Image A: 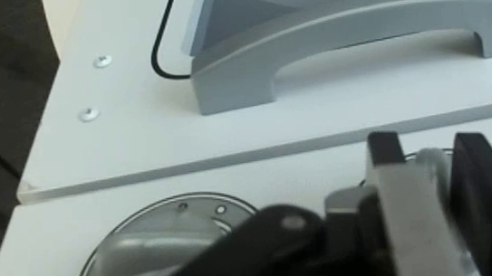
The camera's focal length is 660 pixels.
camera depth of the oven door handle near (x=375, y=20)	20.4 centimeters.
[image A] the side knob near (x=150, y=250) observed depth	17.6 centimeters.
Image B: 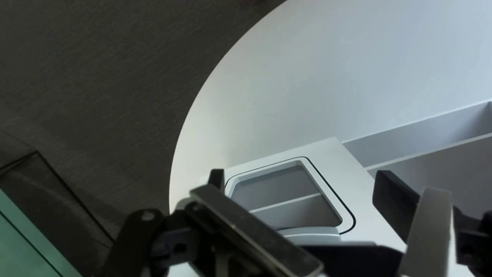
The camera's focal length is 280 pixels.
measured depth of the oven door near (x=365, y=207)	28.0 centimeters.
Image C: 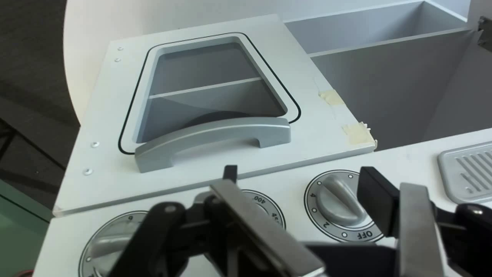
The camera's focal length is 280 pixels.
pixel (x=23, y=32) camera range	105.3 centimeters.
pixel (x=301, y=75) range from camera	30.0 centimeters.
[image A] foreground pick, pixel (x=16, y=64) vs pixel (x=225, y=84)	Pixel (x=225, y=84).
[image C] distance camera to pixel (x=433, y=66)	40.0 centimeters.
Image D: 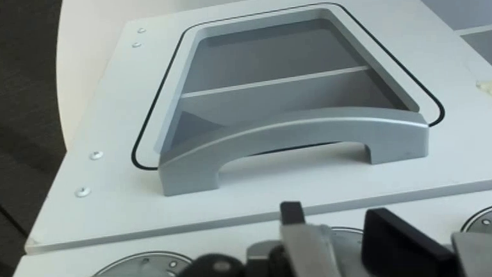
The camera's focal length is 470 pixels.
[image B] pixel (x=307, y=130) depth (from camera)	53.5 centimeters.
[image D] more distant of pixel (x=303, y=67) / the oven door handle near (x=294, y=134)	Pixel (x=303, y=67).
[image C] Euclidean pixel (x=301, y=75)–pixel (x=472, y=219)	21.7 centimeters.
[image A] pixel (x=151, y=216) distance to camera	20.1 centimeters.
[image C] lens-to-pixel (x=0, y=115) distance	125.6 centimeters.
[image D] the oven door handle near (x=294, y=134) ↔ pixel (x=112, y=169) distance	10.0 centimeters.
